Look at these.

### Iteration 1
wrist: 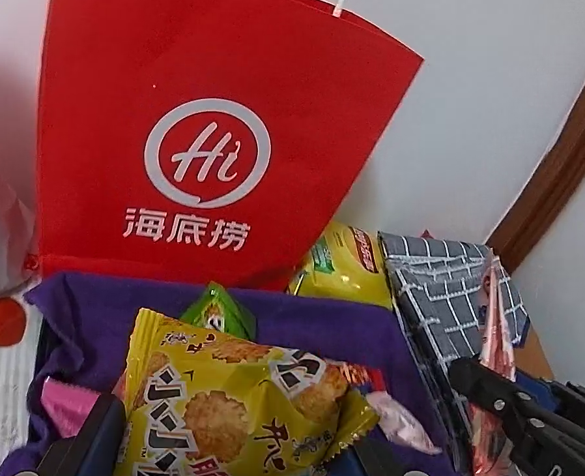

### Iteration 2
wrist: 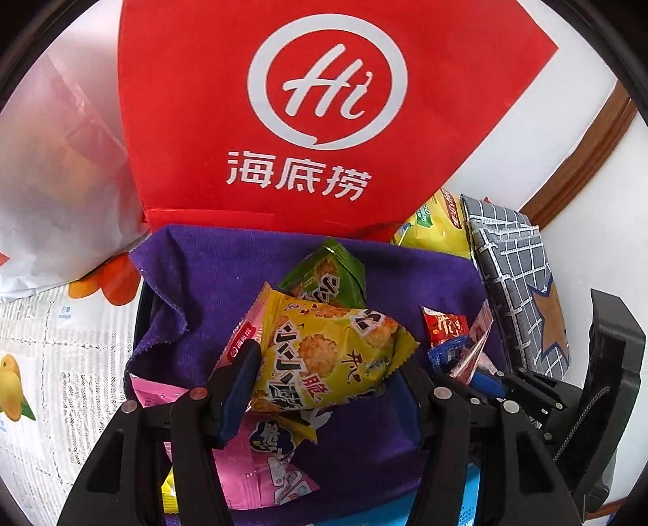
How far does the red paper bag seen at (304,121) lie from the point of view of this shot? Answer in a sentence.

It's 11.6 cm away.

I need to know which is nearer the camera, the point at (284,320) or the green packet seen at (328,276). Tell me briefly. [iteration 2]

Should be the point at (284,320).

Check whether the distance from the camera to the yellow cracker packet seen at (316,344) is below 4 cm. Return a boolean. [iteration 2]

false

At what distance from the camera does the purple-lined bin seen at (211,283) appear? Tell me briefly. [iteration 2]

Around 18.3 cm.

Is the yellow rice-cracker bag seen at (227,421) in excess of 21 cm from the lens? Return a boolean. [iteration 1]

false

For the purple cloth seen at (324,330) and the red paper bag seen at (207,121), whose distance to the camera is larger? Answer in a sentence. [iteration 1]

The purple cloth is deeper.

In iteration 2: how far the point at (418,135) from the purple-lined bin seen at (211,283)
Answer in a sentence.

That's roughly 18.2 cm.

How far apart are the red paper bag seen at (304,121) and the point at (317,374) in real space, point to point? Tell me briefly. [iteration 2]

Approximately 12.7 cm.

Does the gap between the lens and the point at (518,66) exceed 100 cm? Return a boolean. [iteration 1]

false

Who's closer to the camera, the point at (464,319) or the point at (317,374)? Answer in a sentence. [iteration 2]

It's the point at (317,374).

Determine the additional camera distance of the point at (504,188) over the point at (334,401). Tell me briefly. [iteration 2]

Just about 27.0 cm.

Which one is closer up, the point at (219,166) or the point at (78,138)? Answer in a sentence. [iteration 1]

That's the point at (78,138).

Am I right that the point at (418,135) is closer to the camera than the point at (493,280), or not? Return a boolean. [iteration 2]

true

